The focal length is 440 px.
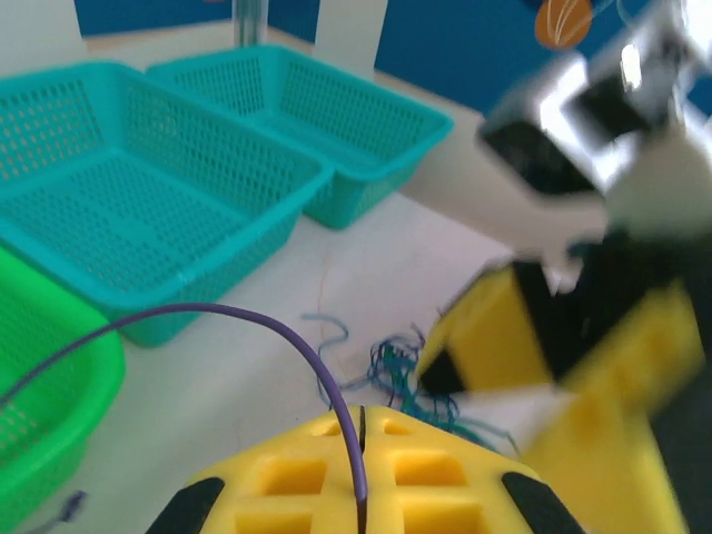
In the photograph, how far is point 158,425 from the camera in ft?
1.064

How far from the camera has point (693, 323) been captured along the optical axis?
101mm

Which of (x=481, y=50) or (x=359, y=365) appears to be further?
(x=481, y=50)

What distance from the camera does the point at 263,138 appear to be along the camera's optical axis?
465mm

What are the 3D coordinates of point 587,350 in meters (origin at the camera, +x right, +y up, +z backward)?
(0.099, -0.036, -0.186)

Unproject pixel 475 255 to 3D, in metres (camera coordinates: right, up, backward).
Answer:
(0.153, 0.014, -0.563)

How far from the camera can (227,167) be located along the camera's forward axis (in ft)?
1.644

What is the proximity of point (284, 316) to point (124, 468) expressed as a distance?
181 mm

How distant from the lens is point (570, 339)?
185mm

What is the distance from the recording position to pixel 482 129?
163 millimetres

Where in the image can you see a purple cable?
(267, 324)

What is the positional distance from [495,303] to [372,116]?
548 mm

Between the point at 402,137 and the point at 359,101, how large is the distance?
88 millimetres

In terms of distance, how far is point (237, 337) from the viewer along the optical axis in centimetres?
39.7

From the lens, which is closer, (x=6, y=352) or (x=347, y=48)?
(x=6, y=352)

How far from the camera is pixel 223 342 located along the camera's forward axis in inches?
15.38

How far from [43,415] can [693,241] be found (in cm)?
38.4

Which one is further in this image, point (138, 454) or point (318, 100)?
point (318, 100)
